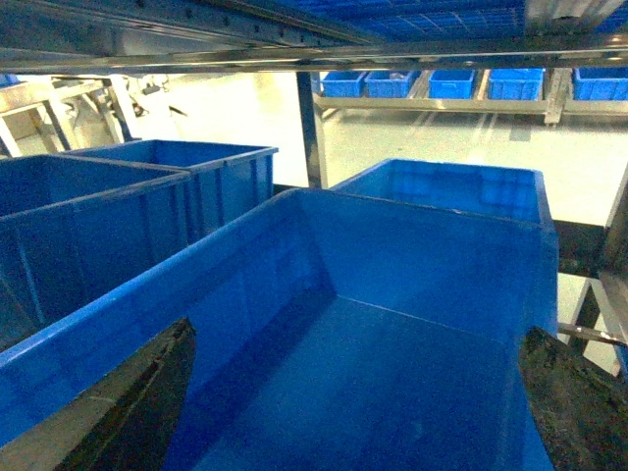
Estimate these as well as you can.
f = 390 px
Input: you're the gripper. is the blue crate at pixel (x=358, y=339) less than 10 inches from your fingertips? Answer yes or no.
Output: No.
